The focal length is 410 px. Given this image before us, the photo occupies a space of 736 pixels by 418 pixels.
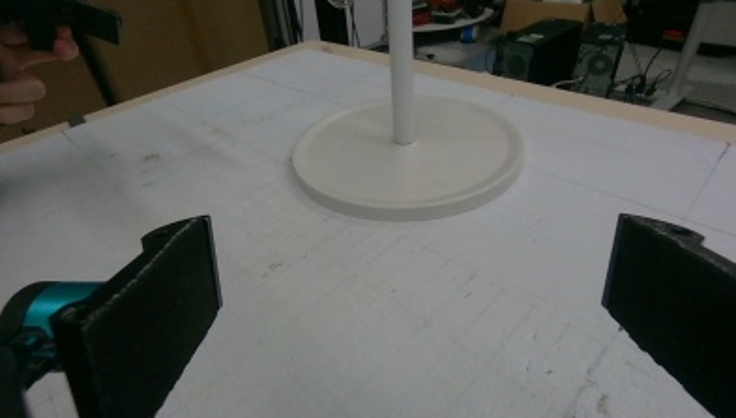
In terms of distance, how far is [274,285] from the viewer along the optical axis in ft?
0.856

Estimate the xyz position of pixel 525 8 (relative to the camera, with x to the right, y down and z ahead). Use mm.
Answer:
(899, -1145, 2327)

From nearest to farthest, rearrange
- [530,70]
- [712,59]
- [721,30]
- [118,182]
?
[118,182]
[530,70]
[721,30]
[712,59]

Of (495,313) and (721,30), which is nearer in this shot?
(495,313)

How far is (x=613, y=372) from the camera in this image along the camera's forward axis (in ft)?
0.637

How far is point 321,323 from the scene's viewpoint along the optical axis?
0.765ft

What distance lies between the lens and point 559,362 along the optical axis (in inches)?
7.90

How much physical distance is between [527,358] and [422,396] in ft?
0.187

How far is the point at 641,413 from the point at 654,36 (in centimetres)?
284.6

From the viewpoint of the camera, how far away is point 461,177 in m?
0.321

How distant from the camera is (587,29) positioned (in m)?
1.636

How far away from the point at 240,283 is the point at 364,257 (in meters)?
0.083

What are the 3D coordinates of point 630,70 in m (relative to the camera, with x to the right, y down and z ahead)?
(1.327, -0.701, 2.056)

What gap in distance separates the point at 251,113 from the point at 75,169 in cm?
19.3

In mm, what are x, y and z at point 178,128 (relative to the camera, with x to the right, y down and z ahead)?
(-221, -94, 474)

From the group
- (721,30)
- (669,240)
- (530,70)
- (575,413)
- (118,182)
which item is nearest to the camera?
(669,240)

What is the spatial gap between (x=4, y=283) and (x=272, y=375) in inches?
8.86

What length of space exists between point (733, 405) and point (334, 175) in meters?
0.296

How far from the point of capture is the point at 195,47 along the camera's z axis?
1.749 metres

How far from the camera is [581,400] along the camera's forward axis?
0.607 feet

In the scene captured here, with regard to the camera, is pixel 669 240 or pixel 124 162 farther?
pixel 124 162

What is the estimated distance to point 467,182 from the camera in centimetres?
31.4

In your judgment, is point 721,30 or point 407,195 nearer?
point 407,195
